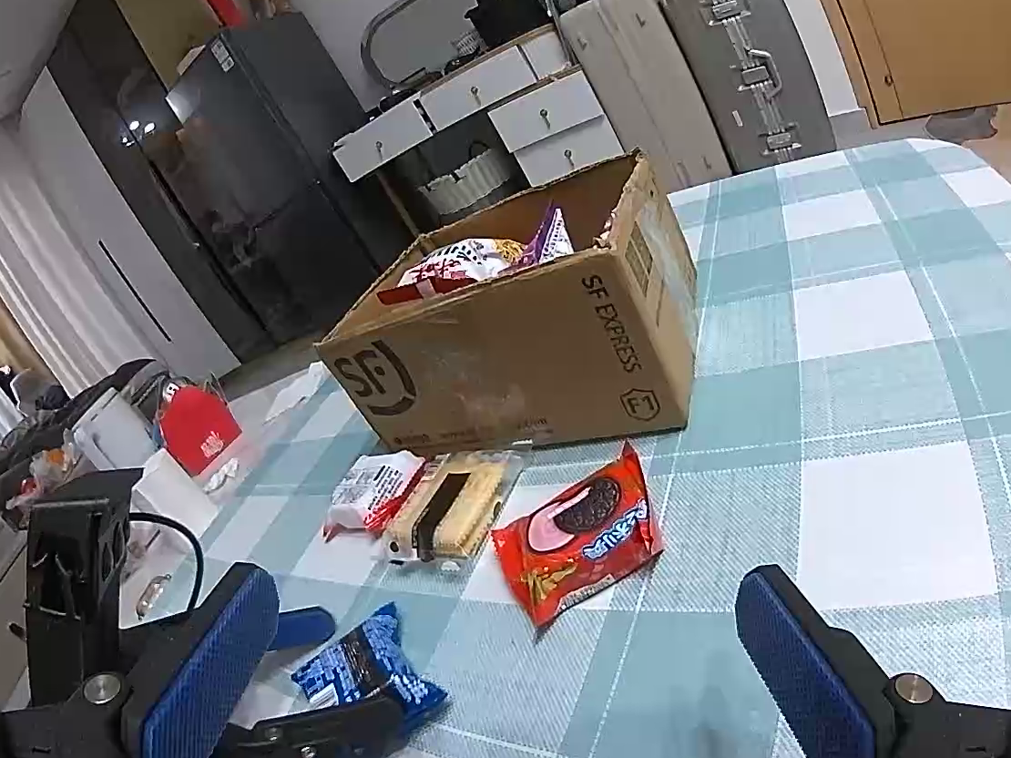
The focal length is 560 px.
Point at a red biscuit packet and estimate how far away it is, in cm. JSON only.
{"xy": [589, 534], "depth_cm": 20.8}
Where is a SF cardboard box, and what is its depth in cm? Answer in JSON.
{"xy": [569, 349], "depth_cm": 25.7}
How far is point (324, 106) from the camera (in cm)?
199.8
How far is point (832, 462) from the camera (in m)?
0.21
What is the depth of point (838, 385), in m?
0.23
